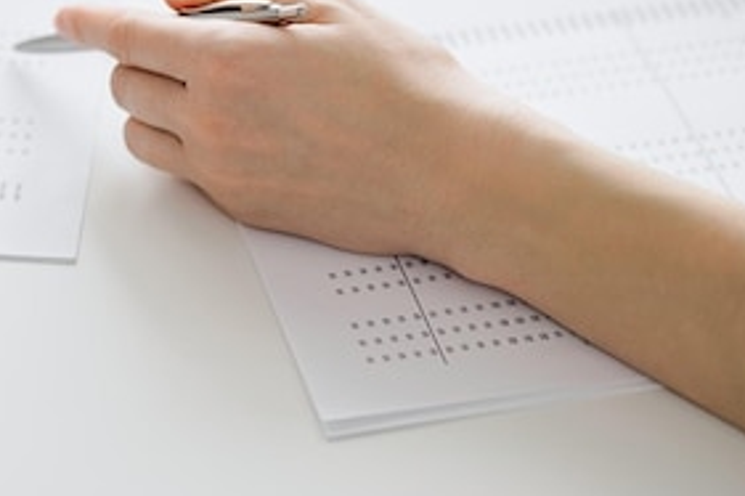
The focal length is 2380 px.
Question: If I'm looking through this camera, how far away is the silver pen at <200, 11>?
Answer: From where the picture was taken, the silver pen at <200, 11> is about 74.8 cm away.

